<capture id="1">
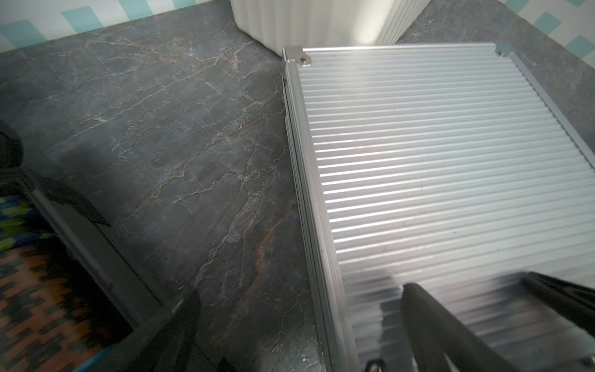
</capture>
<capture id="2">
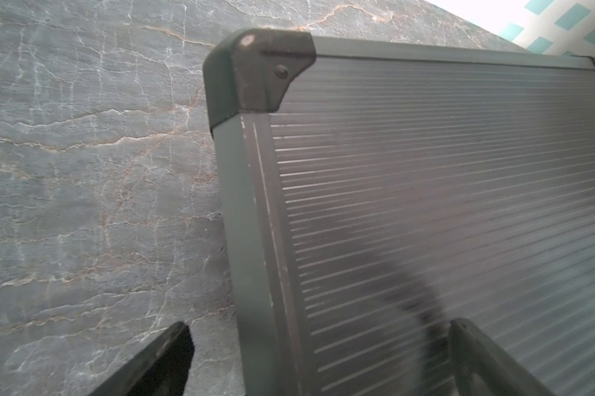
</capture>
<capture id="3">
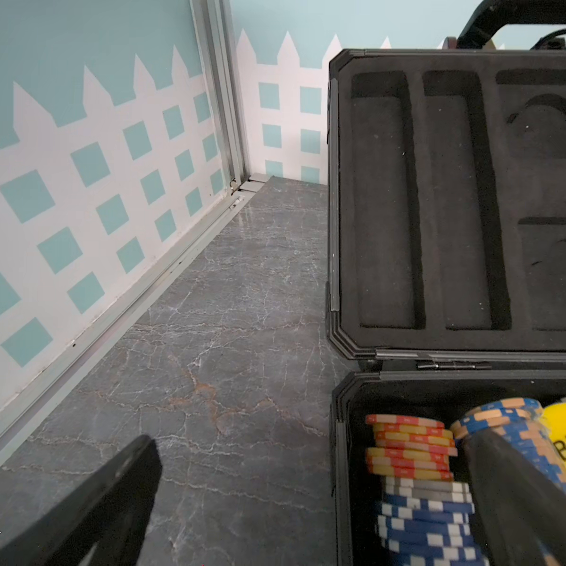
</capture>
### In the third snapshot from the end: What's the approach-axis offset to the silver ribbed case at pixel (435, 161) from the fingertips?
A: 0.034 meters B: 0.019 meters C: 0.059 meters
C

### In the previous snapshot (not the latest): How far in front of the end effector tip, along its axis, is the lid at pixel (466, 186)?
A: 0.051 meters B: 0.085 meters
A

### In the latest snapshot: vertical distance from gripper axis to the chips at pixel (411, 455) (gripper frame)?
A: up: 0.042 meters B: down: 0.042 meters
B

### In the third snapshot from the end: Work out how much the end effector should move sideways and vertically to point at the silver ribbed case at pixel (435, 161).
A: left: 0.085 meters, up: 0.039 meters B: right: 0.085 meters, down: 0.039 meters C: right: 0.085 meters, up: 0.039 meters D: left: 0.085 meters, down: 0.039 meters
C

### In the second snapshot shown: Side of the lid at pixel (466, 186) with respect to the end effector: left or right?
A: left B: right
B

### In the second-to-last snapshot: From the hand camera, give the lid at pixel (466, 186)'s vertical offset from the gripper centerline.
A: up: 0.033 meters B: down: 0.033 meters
A

